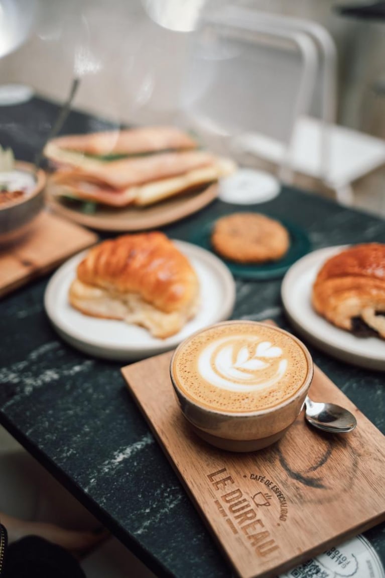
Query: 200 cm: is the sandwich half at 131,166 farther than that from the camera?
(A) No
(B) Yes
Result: (A)
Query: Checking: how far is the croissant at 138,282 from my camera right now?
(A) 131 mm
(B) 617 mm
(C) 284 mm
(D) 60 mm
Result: (B)
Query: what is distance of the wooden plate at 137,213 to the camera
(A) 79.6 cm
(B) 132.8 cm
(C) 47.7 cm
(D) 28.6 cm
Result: (A)
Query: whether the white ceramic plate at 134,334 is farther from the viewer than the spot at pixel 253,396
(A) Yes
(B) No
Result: (A)
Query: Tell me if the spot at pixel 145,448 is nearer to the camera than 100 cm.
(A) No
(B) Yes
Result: (B)
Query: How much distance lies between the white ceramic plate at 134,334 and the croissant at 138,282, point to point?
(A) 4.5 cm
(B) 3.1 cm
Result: (A)
